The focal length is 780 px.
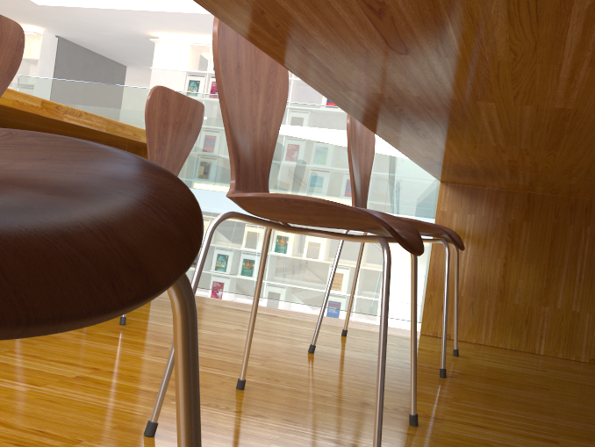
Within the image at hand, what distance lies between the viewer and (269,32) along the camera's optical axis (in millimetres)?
801

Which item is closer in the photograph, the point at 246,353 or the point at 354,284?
the point at 246,353

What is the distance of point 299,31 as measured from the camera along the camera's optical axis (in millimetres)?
777

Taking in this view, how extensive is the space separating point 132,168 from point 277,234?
8.55ft

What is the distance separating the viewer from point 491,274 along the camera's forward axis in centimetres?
277

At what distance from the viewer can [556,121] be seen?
44.7 inches

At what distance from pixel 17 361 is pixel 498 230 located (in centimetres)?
176

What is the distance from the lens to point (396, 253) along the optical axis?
9.56 feet

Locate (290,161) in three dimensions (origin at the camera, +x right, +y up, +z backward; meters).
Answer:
(-0.03, 0.24, -3.00)

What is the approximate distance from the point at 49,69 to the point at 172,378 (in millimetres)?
9526

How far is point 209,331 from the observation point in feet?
7.48

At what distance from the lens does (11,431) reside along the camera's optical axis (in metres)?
1.15

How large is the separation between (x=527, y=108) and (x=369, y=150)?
142 centimetres

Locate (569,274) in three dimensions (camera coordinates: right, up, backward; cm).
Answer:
(93, -17, -270)

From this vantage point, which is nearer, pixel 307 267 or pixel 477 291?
pixel 477 291

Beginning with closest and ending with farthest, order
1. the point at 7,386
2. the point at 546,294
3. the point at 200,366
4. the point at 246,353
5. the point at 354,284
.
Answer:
1. the point at 7,386
2. the point at 246,353
3. the point at 200,366
4. the point at 354,284
5. the point at 546,294

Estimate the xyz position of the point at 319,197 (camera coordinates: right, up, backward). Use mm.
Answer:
(85, 101, -2976)

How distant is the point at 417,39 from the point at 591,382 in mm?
1827

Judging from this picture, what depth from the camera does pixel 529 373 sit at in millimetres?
2301

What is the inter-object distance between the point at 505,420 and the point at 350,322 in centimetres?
126

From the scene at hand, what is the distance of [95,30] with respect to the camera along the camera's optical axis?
973 cm

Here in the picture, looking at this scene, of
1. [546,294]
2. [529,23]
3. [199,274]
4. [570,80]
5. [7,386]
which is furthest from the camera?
[546,294]

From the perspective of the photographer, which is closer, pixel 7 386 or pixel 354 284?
pixel 7 386
